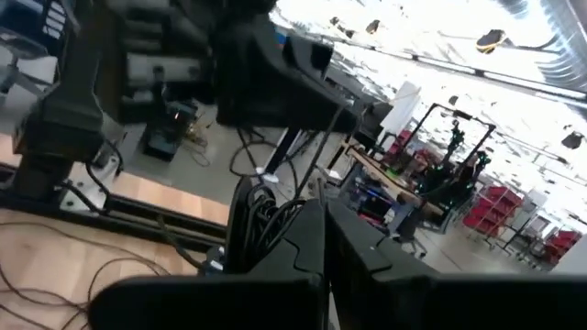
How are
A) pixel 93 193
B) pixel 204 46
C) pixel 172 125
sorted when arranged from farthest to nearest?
pixel 172 125 > pixel 93 193 > pixel 204 46

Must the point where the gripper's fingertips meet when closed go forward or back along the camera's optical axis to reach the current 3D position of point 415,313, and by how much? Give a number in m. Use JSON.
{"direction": "back", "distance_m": 0.068}

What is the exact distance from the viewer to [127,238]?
0.456 meters

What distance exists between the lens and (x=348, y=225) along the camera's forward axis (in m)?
0.079

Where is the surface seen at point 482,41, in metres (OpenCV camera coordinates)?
(2.438, -1.547, 3.738)

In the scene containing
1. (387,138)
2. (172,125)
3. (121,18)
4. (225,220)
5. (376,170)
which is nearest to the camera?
(121,18)

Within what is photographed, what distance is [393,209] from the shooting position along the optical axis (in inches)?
126.73

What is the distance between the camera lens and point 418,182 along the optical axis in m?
3.365

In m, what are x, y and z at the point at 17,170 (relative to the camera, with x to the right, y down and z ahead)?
(-0.374, 0.010, 0.397)

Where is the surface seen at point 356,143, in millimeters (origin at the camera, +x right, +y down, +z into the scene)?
(826, -247, 3823)

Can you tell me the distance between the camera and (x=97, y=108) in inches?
15.47

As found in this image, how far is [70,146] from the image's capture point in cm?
38.5

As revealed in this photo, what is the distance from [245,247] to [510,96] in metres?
5.825

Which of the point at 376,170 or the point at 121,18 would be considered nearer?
the point at 121,18

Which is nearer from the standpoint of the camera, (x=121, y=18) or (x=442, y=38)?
(x=121, y=18)

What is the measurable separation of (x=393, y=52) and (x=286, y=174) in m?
2.912

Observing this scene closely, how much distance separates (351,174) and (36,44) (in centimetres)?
305.3

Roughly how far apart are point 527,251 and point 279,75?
244.11 inches

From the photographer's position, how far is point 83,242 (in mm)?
410

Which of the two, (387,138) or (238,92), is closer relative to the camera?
(238,92)

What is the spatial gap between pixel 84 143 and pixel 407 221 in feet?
10.927

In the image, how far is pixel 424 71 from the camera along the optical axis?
4.821 metres

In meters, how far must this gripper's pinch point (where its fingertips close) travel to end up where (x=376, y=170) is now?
3.196

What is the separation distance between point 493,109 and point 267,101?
5.692 meters

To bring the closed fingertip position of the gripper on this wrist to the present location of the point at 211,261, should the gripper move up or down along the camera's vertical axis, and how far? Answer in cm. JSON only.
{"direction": "down", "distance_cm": 14.1}

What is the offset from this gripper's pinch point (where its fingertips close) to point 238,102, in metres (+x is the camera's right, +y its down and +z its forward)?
(-0.044, -0.055, 0.070)

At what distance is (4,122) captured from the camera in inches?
70.54
